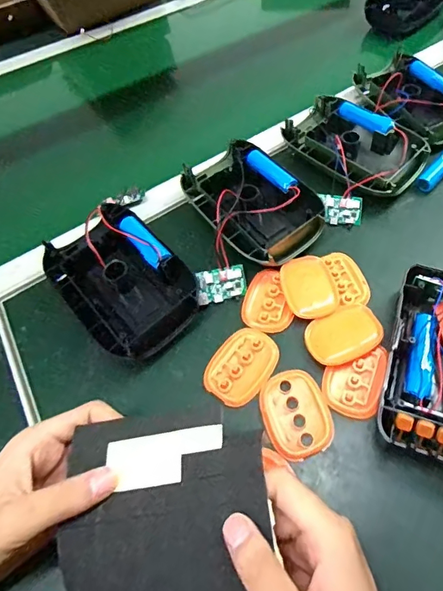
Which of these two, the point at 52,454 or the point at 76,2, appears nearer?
the point at 52,454

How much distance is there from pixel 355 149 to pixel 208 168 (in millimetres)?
172

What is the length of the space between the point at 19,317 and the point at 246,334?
0.701ft

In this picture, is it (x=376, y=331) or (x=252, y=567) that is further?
(x=376, y=331)

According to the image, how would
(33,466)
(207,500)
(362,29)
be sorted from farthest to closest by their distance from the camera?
1. (362,29)
2. (33,466)
3. (207,500)

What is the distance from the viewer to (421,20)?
0.606 meters

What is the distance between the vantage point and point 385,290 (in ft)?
1.274

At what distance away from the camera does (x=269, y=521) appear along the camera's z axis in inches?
10.67

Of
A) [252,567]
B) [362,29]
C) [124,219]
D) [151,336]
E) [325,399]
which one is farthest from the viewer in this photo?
[362,29]

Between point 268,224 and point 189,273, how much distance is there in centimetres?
12.0

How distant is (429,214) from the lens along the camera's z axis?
423 millimetres

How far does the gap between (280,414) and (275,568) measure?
11.4 cm

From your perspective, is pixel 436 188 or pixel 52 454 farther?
pixel 436 188

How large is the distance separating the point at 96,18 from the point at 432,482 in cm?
87.4

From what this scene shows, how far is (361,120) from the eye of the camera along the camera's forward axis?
0.457 m

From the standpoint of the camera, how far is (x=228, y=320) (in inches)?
16.11

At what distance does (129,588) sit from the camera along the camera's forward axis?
0.290m

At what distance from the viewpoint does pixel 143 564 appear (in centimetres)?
28.9

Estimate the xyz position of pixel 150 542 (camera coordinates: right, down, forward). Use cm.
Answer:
(-3.7, 13.7, 28.9)

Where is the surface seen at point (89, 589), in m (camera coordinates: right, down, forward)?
(-0.070, 0.159, 0.292)

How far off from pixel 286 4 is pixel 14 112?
2.009 feet

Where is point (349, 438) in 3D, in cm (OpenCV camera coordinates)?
(9.7, 10.2, 33.7)

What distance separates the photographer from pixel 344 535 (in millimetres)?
256
